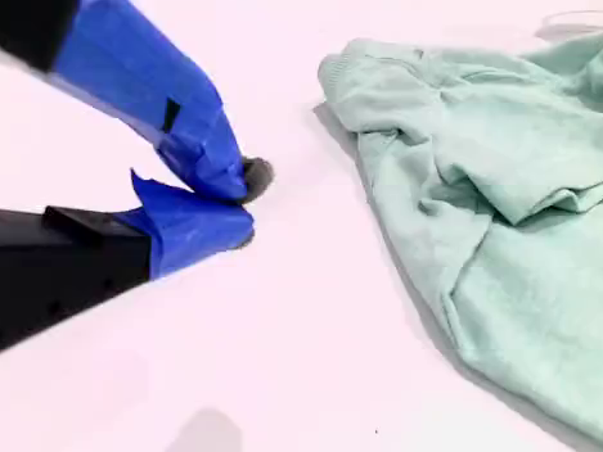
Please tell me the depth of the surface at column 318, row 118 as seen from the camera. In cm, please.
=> 34.3 centimetres.
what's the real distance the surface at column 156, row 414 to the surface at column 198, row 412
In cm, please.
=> 1.2 centimetres.
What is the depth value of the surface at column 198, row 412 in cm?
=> 14.8 centimetres.
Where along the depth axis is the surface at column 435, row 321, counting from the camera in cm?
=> 16.7 centimetres.
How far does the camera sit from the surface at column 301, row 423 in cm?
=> 14.1 centimetres.
